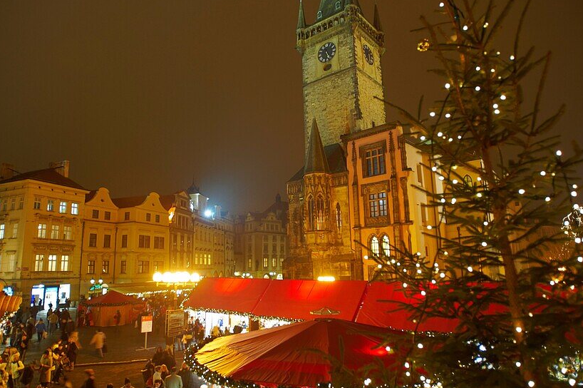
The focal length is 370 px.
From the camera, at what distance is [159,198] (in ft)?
154

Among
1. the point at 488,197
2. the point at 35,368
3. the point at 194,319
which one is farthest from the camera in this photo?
the point at 194,319

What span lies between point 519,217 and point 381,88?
46.5 metres

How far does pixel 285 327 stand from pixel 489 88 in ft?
23.3

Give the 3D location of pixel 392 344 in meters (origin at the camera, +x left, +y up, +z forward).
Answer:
(-1.14, -1.70, 4.15)

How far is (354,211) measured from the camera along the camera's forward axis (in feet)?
101

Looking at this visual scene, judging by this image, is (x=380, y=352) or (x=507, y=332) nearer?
(x=507, y=332)

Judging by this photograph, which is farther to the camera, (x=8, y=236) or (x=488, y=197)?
(x=8, y=236)

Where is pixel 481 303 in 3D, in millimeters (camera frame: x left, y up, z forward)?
(-1911, -1104, 3722)

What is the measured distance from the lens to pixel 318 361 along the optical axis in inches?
285

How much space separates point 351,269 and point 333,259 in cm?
162

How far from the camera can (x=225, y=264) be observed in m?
67.2

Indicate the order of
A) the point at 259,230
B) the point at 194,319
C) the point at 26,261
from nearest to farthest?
1. the point at 194,319
2. the point at 26,261
3. the point at 259,230

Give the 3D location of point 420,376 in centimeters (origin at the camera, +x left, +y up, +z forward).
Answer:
(-163, -231, 463)

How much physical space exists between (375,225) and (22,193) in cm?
3280

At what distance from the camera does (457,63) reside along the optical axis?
4493mm

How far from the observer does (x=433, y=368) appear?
11.9 ft

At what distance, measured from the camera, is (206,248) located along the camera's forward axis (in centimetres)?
5885

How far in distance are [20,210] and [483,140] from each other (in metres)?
40.9

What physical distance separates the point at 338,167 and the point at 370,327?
27.4 metres

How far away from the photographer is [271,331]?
917 centimetres

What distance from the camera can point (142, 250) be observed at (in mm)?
42414

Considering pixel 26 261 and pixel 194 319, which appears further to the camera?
pixel 26 261
